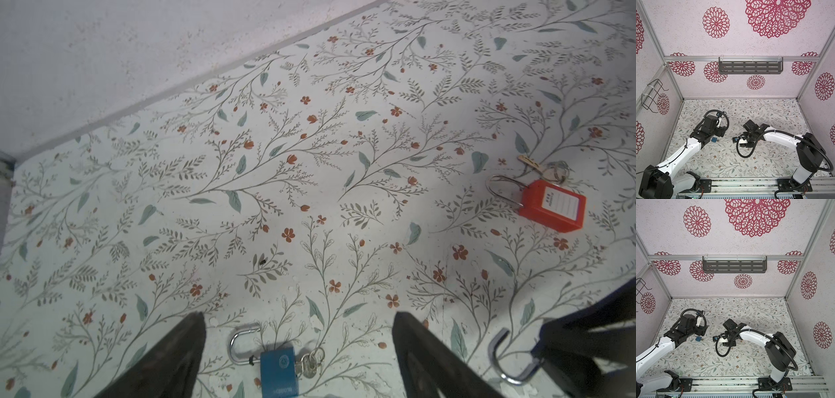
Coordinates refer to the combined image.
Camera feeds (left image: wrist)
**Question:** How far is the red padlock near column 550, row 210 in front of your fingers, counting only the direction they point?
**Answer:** Something like 5.6 inches.

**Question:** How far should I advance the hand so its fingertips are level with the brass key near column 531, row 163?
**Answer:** Still 7.9 inches.

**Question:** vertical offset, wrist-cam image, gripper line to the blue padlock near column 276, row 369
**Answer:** Approximately 5.9 inches down.

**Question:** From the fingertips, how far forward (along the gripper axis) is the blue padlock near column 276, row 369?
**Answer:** Approx. 2.4 inches.

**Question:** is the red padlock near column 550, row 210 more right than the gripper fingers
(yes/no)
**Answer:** yes

